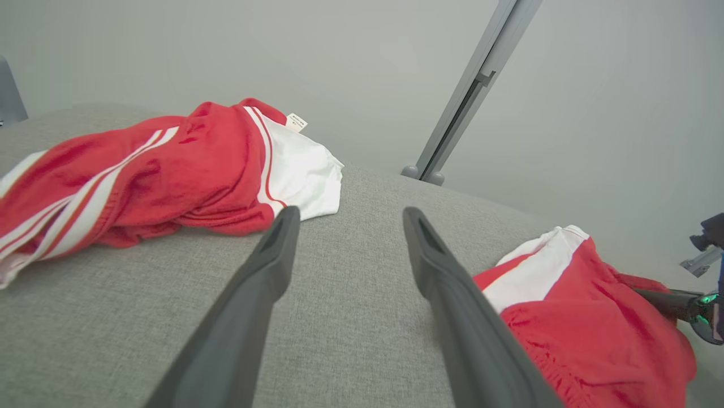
Of pixel (x=273, y=363) and pixel (x=151, y=102), the camera is farther from pixel (x=151, y=102).
Pixel (x=281, y=230) is at a depth of 9 centimeters.
Out of pixel (x=566, y=168) and pixel (x=97, y=279), closest to the camera is pixel (x=97, y=279).
Pixel (x=344, y=300) appears at a camera distance of 21 centimeters.
The segment joining pixel (x=281, y=230) and pixel (x=566, y=168) has a length of 84 centimeters.
